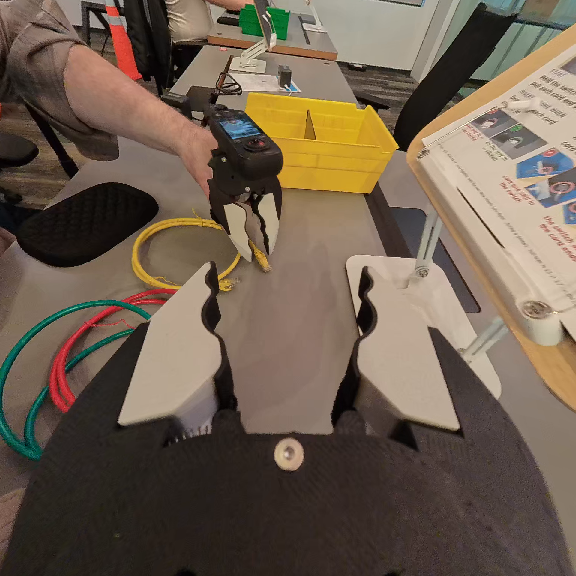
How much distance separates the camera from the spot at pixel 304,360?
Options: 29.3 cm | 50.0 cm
29.3 cm
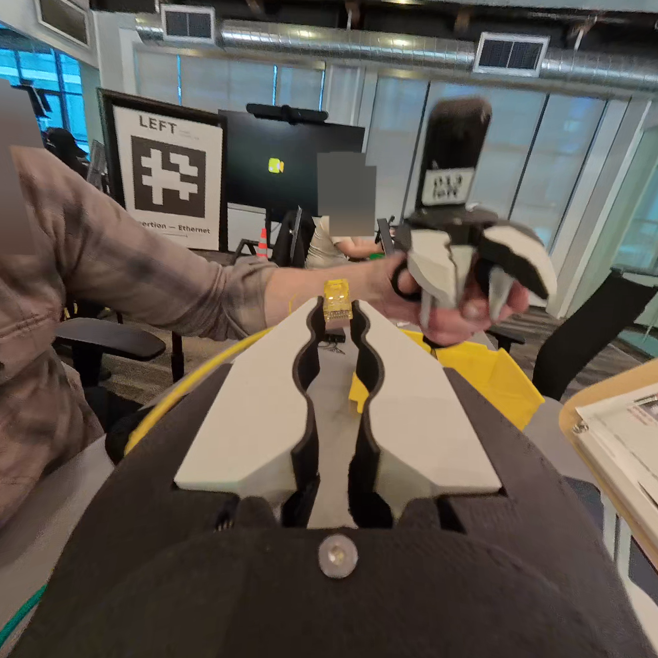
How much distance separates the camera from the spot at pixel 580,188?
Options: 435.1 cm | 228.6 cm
435.1 cm
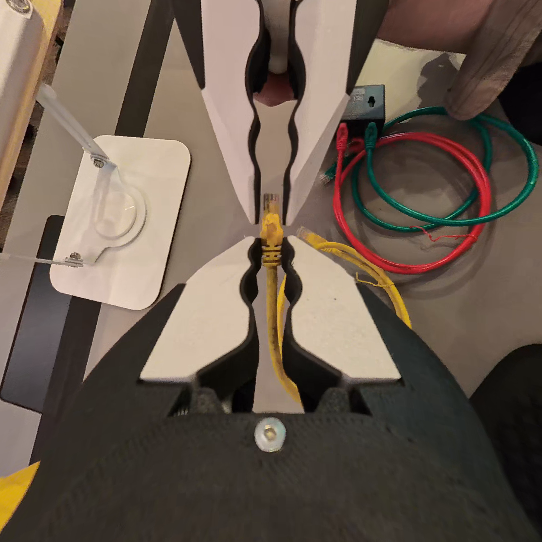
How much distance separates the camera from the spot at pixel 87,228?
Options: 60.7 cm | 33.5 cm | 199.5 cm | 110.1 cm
33.5 cm
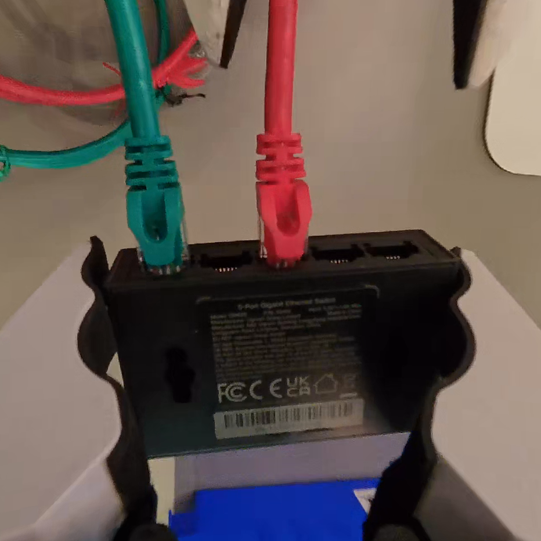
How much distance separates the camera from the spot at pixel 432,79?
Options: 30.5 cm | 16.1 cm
30.5 cm
